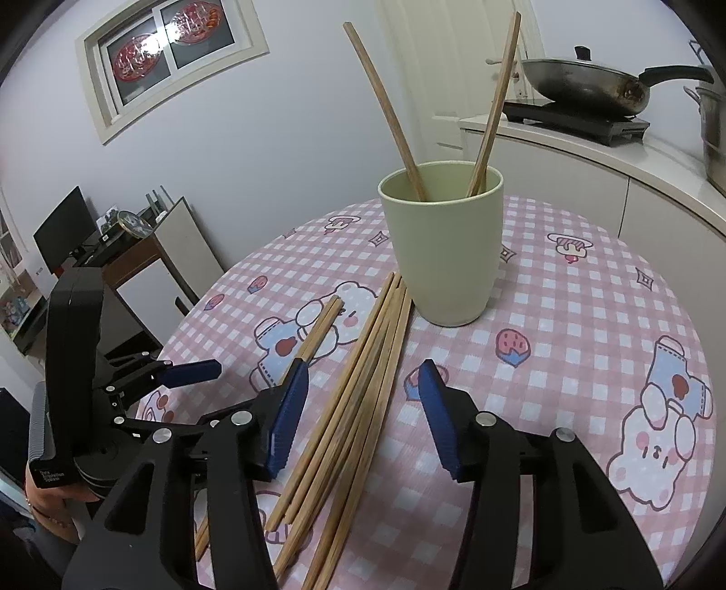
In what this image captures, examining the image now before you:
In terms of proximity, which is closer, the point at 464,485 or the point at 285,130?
the point at 464,485

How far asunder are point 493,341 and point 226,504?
18.3 cm

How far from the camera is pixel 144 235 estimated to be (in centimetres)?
79.0

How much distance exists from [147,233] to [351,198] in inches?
44.95

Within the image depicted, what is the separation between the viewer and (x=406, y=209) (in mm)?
139

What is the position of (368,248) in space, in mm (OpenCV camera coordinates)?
(8, -52, 309)

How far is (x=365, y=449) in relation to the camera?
5.71 inches

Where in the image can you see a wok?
[585, 86]

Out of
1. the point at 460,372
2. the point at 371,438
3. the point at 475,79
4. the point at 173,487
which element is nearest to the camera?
the point at 173,487

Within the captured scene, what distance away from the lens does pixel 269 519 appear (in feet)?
0.392

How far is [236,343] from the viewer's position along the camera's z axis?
0.814 ft

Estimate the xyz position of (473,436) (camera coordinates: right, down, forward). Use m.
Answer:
(0.033, 0.041, 0.071)

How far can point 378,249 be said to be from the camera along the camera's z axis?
0.302m

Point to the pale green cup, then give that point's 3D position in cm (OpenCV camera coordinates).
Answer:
[442, 245], at (4.4, -2.7, 14.5)

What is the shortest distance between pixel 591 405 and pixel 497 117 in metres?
0.190

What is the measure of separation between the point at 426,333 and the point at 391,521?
13.3cm

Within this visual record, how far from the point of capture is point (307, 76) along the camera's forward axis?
110.8 cm

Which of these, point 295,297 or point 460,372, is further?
point 295,297

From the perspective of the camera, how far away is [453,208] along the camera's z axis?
0.128 metres
